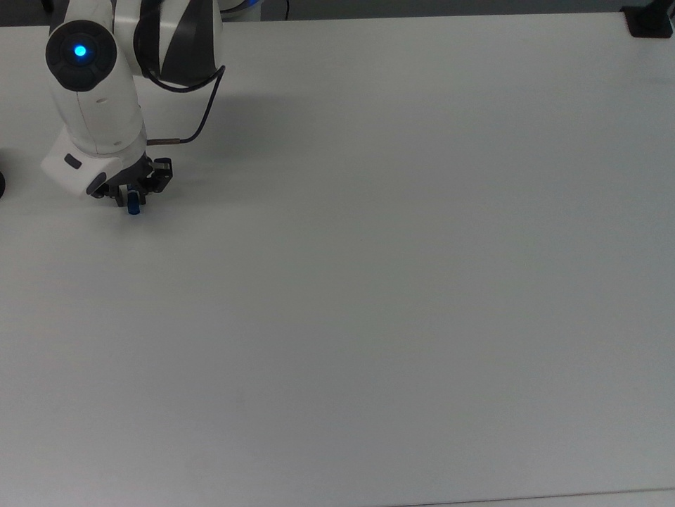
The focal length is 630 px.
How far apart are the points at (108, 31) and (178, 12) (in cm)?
8.8
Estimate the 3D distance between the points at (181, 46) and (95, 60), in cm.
10.3
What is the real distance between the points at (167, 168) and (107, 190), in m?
0.101
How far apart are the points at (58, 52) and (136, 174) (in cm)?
22.3
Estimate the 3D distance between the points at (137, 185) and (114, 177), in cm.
7.5
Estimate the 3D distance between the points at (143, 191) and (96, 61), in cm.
30.6
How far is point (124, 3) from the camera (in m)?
0.666
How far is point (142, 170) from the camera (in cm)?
81.8
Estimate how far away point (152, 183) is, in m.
0.902
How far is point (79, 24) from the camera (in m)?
0.615
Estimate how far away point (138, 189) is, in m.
0.882
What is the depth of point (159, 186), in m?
0.892
